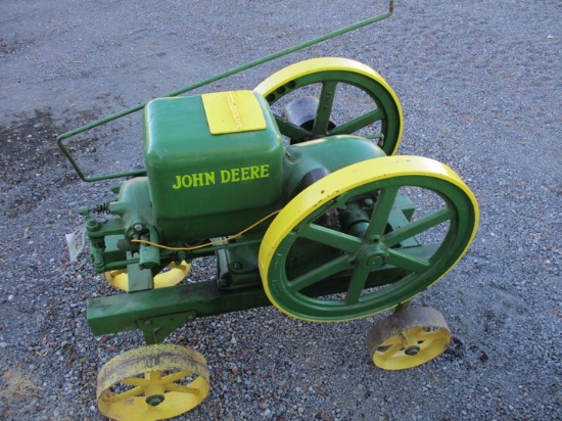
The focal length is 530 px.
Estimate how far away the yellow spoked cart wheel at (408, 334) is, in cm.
246.3
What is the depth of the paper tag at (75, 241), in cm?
218.6
